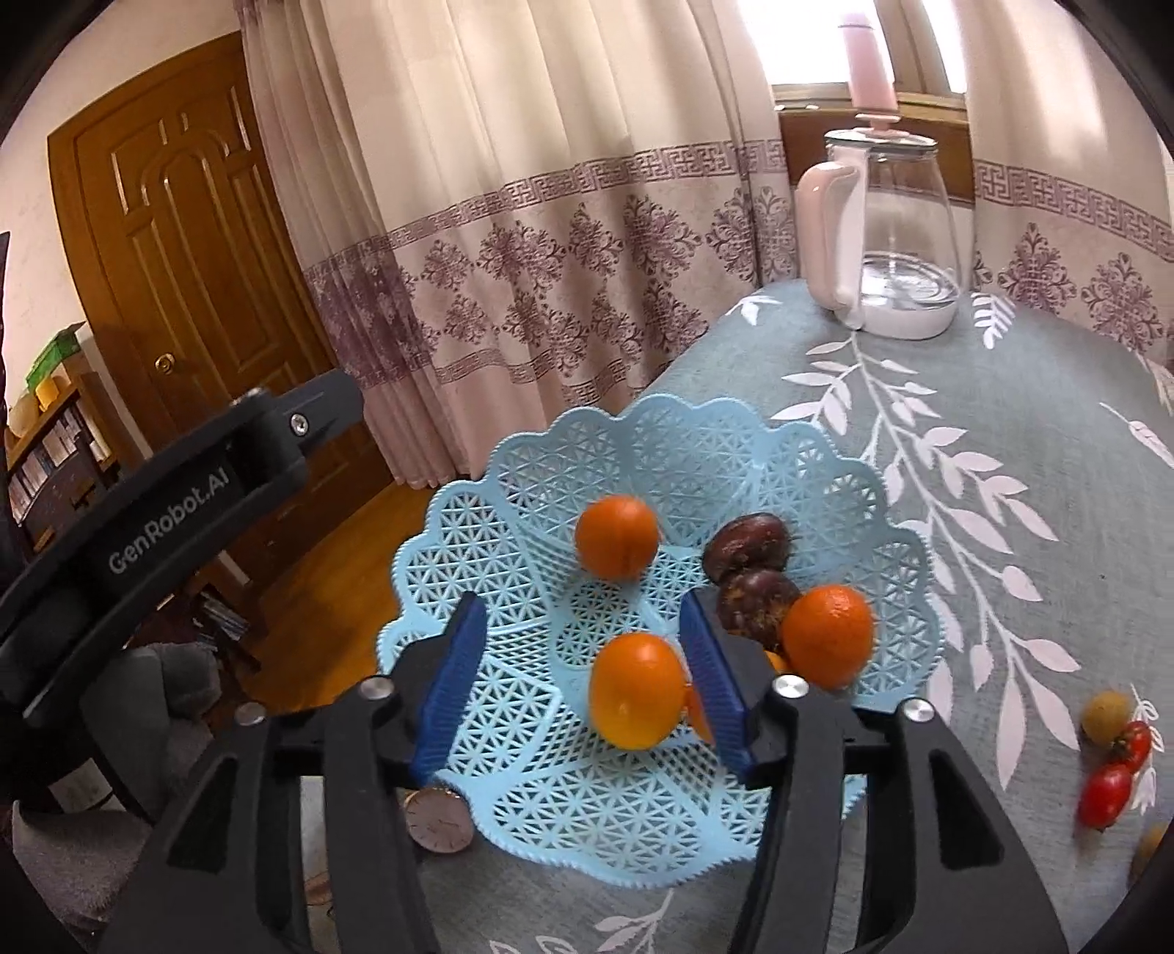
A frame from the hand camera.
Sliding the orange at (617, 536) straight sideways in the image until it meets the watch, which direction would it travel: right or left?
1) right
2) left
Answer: 2
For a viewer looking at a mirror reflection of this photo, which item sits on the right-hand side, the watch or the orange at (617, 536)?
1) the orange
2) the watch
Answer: 2
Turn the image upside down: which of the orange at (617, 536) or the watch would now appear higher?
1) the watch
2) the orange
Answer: 1
